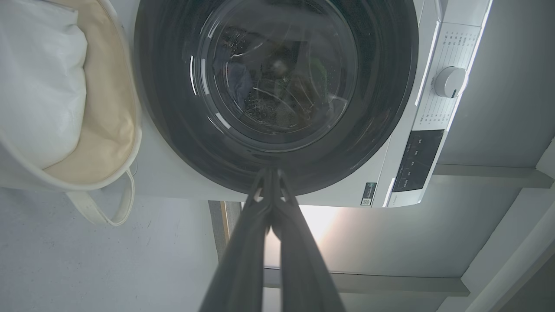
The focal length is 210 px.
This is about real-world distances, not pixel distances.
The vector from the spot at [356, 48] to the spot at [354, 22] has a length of 41 millimeters.
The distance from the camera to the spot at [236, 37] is 375 millimeters.
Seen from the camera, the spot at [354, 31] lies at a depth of 349 millimeters.
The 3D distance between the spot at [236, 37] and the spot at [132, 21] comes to 171 millimeters.
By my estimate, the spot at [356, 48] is 361 millimeters from the camera.
